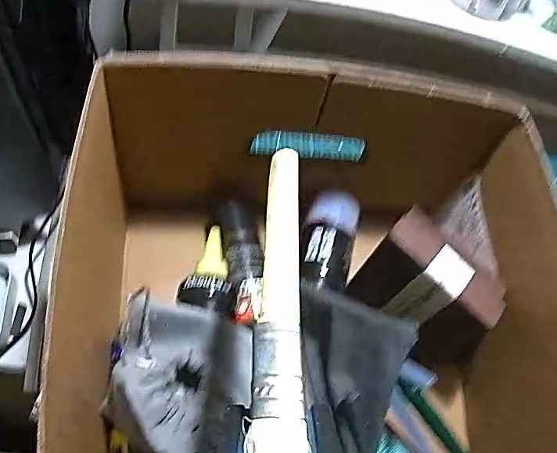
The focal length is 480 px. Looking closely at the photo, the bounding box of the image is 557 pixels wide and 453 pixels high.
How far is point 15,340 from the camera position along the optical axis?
41.9 centimetres

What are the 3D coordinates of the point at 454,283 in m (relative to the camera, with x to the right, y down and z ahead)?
(0.110, 0.033, 0.287)

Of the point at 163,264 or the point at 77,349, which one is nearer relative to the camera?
the point at 77,349

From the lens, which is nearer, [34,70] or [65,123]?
[34,70]

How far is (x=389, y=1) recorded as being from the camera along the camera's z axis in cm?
34.8

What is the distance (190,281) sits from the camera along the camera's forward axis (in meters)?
0.299

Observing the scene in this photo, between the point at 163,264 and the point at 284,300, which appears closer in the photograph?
the point at 284,300

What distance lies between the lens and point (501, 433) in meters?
0.289

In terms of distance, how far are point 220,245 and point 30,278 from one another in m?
0.245

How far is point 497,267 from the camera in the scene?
0.315m

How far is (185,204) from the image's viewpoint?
0.384m

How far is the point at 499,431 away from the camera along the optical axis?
0.291 m

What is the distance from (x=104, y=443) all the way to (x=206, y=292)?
11.2cm

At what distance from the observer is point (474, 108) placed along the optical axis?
0.295 meters

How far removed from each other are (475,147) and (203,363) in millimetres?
241

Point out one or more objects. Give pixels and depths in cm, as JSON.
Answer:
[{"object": "grey pouch", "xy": [165, 391], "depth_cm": 22.0}, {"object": "wooden-handled brush", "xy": [282, 260], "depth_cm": 15.2}, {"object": "brown block", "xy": [438, 283], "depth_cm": 28.7}, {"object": "open cardboard box", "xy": [203, 109], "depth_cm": 29.4}]

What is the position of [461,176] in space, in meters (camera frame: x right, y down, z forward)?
(0.144, -0.043, 0.364)

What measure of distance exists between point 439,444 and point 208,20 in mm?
420
